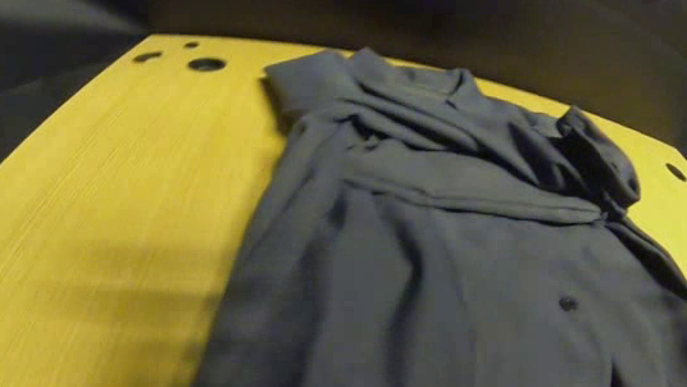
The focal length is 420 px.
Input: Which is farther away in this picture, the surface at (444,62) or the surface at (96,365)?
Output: The surface at (444,62).
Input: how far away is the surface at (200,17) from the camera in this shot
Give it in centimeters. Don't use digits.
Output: Fifty-seven centimetres.
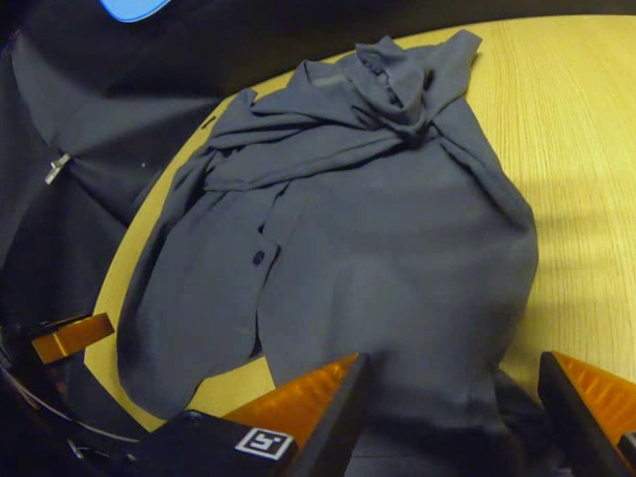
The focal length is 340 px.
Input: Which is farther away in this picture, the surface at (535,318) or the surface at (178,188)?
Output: The surface at (178,188).
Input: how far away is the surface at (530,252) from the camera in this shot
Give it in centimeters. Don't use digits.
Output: Seventeen centimetres.
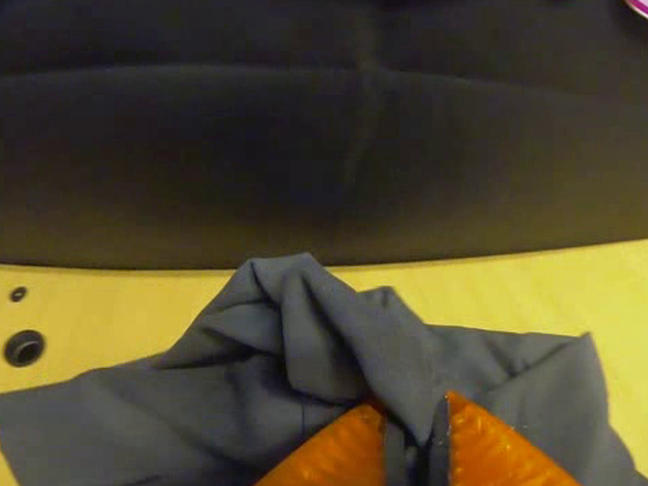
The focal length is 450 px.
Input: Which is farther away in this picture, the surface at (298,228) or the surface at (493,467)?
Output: The surface at (298,228).
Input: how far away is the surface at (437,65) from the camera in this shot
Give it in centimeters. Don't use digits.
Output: Twenty-five centimetres.
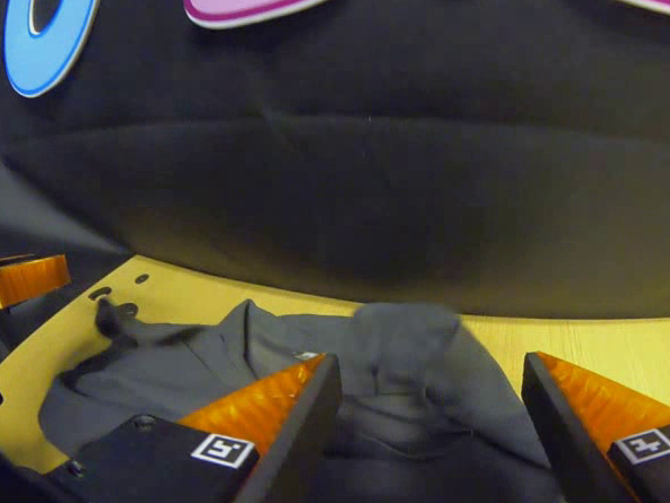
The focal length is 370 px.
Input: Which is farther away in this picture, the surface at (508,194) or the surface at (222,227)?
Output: The surface at (222,227).
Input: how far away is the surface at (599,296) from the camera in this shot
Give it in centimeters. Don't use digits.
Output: Twenty-seven centimetres.
